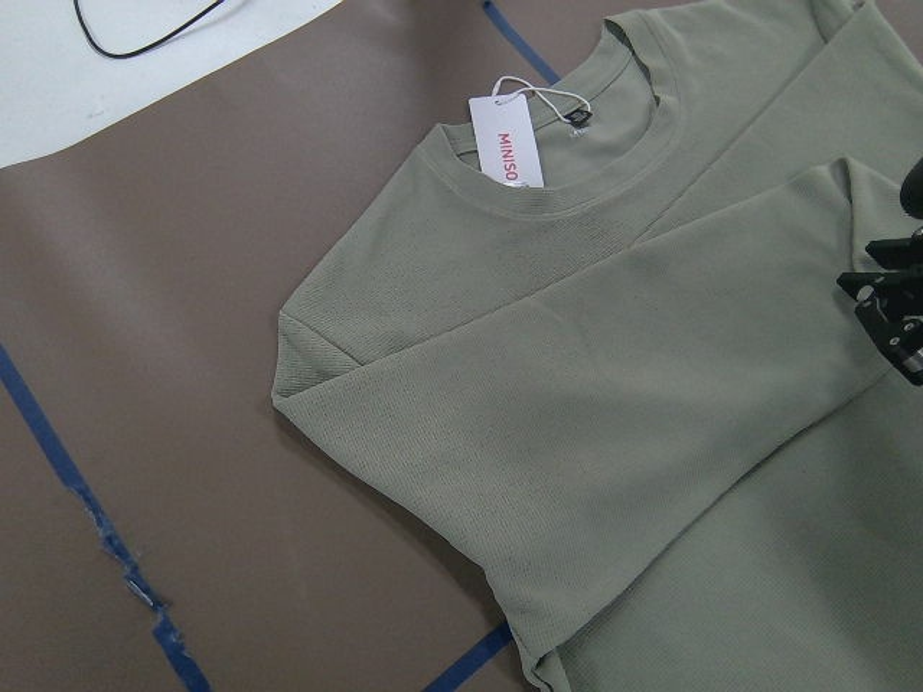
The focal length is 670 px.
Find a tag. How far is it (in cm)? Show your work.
Position in the image: (505, 136)
Opposite edges: (478, 148), (533, 137)
Apparent size = √((533 − 478)² + (148 − 137)²) = 56 px
True size ≈ 3.9 cm
Depth = focal length × true size / apparent size = 670 × 3.9 / 56 = 46.7 cm
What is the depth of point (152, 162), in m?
0.433
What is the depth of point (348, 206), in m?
0.433
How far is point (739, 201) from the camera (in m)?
0.455
